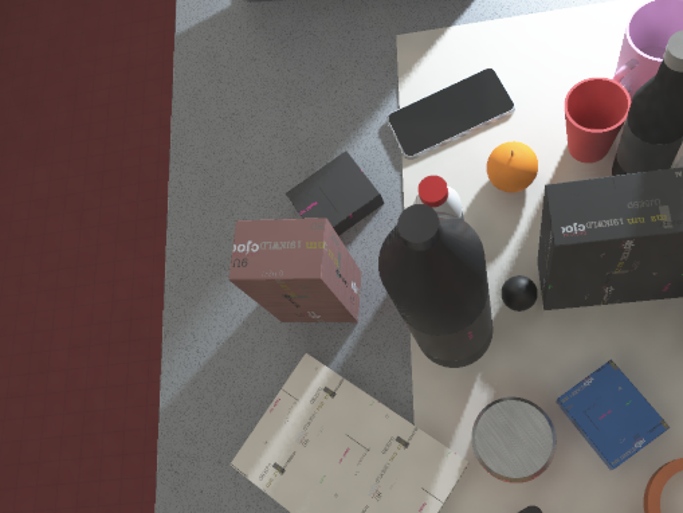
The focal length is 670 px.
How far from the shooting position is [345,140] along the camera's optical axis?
0.88 m

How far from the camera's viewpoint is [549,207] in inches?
22.36

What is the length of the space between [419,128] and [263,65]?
0.26 meters

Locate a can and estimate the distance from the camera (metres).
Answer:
[514,439], 0.665 metres

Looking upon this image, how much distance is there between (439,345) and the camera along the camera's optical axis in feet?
2.10

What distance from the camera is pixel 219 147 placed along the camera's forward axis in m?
0.92

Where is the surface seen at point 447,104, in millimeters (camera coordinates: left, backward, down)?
(-135, -850, -194)

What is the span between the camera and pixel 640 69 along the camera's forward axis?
2.428 ft

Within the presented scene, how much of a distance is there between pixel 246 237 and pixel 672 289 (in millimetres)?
443

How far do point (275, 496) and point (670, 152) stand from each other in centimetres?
55.1

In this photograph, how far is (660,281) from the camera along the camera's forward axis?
65.2cm

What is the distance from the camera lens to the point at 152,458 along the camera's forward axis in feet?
5.17

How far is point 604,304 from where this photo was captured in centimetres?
72.1

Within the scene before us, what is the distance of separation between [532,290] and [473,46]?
1.171 ft

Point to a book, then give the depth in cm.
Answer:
(350, 469), 71.3 cm

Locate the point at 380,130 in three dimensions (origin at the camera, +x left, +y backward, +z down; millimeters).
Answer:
(-51, -872, -164)
